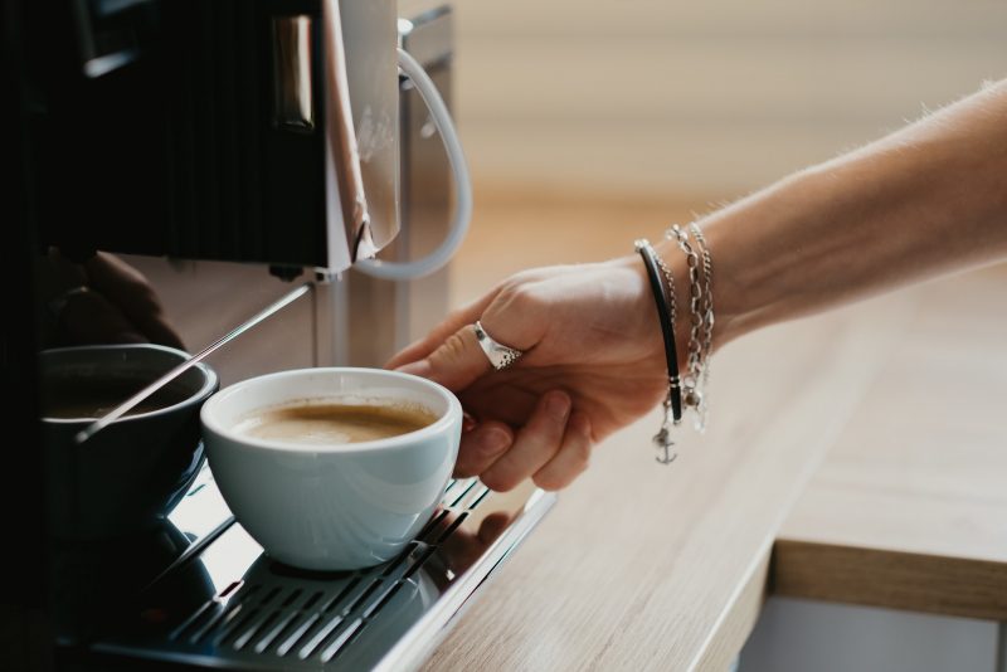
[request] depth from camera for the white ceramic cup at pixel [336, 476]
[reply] 25.8 in.
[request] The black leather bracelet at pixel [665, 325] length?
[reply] 2.9 in.
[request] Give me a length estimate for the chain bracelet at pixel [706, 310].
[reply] 3.3 in.
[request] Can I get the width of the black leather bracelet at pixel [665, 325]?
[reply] 0.2 in.
